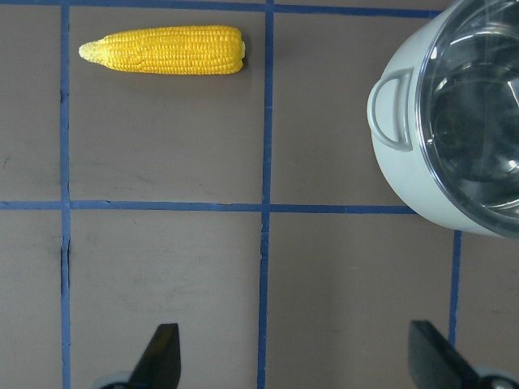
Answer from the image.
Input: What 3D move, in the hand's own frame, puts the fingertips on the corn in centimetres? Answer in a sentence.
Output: The displacement from the fingertips to the corn in the end-effector frame is 9.2 cm to the left, 18.8 cm up and 26.1 cm forward.
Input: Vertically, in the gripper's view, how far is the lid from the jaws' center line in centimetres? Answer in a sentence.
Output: To bring the jaws onto the lid vertically in the wrist view, the gripper should travel 14.2 cm up.
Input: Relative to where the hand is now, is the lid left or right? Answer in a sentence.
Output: To grasp the lid, the jaws have to slide right.
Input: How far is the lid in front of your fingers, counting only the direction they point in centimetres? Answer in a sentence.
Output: The gripper's remaining advance to be level with the lid is 25.9 cm.
